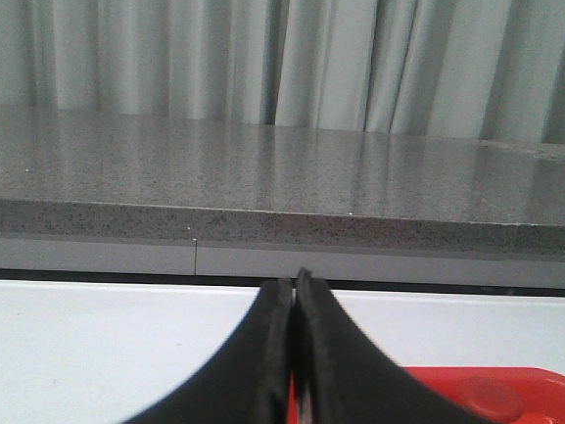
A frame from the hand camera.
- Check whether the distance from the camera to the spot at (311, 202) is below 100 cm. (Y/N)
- Y
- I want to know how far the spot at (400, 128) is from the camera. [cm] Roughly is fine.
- about 111 cm
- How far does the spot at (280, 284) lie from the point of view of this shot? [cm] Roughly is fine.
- about 12 cm
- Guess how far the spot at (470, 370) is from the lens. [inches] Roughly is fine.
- about 16 in
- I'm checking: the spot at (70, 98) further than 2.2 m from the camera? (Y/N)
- N
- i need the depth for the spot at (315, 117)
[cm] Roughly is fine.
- about 110 cm
